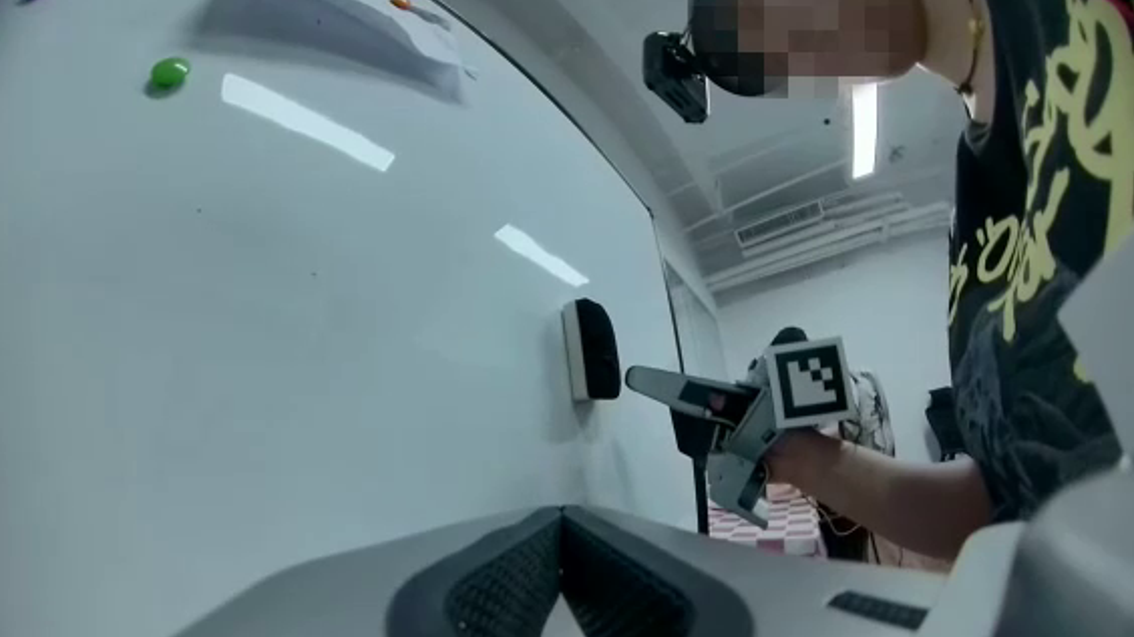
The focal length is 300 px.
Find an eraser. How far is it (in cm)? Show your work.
Position in the image: (596, 350)
Edges: (583, 297), (599, 401)
Size in pixels = √((599 - 583)² + (401 - 297)²) = 105 px
Actual size ≈ 10.9 cm
Distance from the camera = focal length × actual size / size in pixels = 300 × 10.9 / 105 = 31.1 cm
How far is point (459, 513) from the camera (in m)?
0.18
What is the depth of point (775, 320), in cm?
354.6
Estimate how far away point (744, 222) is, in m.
3.53
